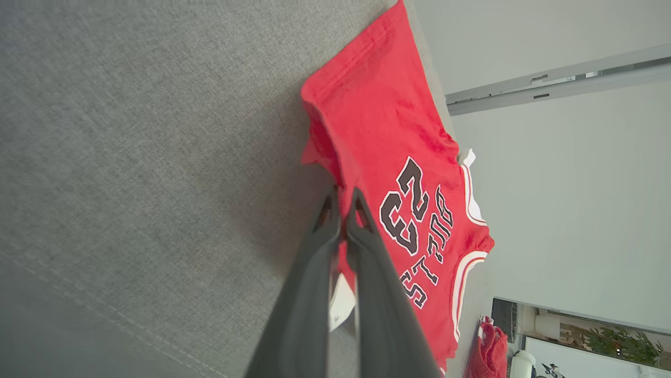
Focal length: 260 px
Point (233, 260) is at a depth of 166 millimeters.
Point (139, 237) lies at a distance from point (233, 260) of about 55 millimeters.
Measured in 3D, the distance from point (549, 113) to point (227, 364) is 898 millimeters.
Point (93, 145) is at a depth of 118 millimeters.
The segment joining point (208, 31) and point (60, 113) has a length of 85 millimeters.
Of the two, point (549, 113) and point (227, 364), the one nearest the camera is point (227, 364).
